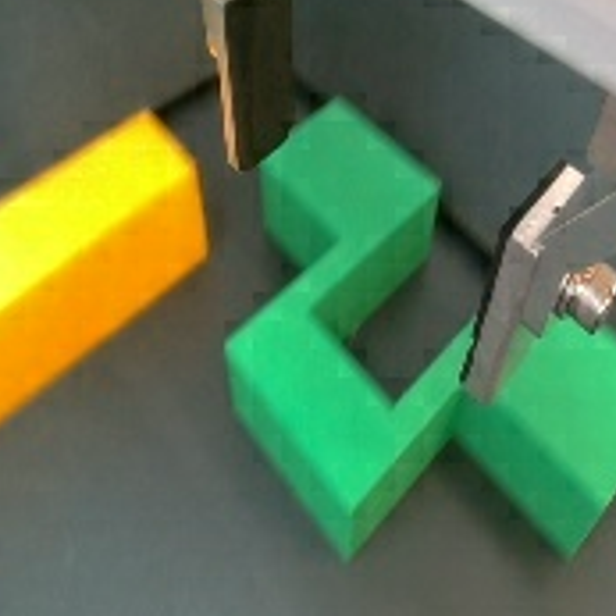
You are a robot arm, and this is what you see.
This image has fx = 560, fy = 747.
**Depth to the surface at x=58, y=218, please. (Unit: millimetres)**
I'd estimate 207 mm.

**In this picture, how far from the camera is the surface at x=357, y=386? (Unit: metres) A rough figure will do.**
Its depth is about 0.18 m.

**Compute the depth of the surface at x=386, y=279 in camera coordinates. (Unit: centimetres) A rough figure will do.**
Around 23 cm.

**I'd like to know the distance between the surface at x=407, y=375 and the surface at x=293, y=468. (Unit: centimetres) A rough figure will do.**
~6 cm

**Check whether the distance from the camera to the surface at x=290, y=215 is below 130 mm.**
No.

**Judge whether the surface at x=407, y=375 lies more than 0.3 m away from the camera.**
No.

